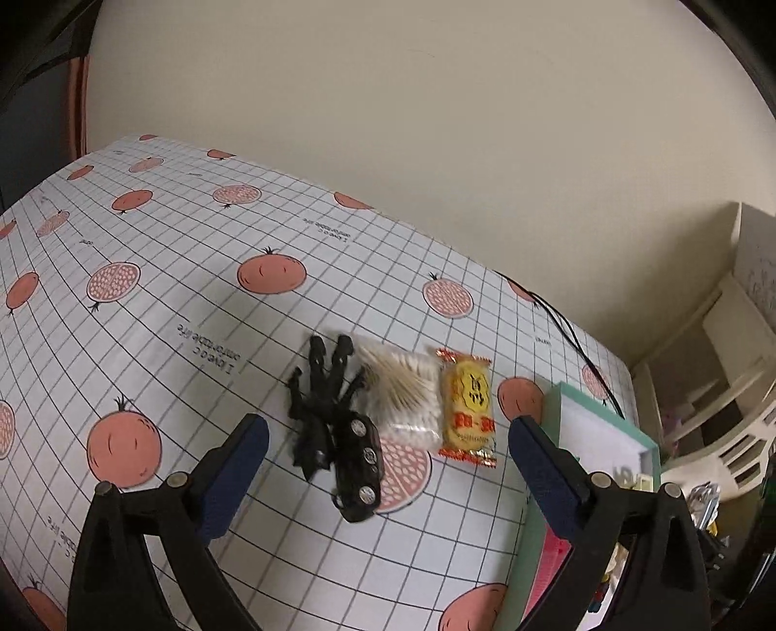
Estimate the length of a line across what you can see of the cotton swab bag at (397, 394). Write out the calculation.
Physical size ≈ 7.9 cm
Endpoints: (397, 347), (399, 445)
Size in pixels = √((399 − 397)² + (445 − 347)²) = 98 px
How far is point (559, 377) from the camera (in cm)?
32.9
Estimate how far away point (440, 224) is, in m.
0.47
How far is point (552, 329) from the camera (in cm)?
38.6
